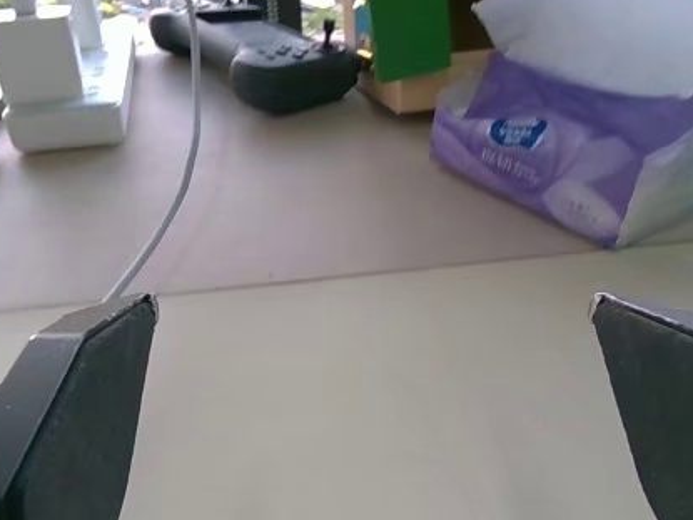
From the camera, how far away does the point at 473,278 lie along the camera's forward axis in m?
0.279

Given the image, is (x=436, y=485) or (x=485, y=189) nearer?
(x=436, y=485)

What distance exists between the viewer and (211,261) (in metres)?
0.296

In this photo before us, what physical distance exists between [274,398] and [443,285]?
0.092 m

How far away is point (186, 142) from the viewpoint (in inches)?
16.20

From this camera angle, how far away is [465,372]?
0.755 feet

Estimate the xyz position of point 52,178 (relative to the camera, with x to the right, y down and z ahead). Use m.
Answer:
(-0.169, -0.047, 0.373)

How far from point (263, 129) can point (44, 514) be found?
37.9cm

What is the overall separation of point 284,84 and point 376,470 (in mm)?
315

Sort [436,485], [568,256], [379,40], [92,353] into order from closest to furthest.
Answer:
[92,353] < [436,485] < [568,256] < [379,40]

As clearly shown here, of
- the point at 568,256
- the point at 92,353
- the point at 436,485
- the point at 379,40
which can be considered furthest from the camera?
the point at 379,40

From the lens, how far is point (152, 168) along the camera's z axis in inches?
15.00

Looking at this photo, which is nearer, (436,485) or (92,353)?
(92,353)

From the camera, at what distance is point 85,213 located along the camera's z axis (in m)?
0.338

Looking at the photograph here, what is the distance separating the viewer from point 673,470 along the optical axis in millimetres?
84

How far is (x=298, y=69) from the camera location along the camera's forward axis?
44.7 centimetres

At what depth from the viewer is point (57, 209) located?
34.2 cm

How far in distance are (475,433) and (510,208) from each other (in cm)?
15.0

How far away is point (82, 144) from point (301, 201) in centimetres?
16.0

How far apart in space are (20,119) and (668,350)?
40.4cm

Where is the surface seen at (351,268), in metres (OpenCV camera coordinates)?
(0.002, 0.004, 0.288)

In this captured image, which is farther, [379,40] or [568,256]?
[379,40]

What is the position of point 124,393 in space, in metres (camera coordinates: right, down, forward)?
(-0.031, 0.019, 0.090)
